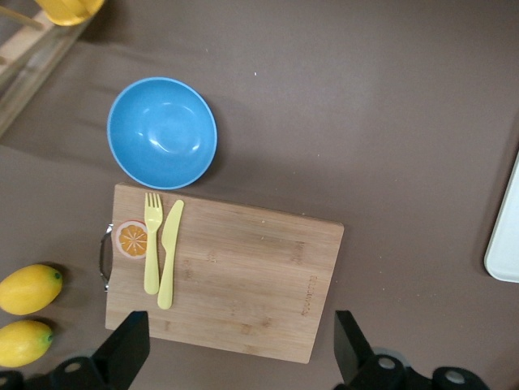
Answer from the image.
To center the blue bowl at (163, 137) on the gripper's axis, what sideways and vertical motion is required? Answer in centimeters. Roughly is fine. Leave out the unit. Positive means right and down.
[-12, -12]

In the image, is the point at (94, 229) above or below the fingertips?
above

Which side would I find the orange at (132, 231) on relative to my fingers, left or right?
left

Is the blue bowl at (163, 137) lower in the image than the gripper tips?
no

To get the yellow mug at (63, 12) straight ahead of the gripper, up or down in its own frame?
up

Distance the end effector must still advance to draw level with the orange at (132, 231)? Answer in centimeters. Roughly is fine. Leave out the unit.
28

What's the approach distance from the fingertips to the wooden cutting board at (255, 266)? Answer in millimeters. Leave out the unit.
293

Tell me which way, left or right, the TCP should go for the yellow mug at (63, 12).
left

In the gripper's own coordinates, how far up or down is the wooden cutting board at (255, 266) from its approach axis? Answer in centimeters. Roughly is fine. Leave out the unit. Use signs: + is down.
6

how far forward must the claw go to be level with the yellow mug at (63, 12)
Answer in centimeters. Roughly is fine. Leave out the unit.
18

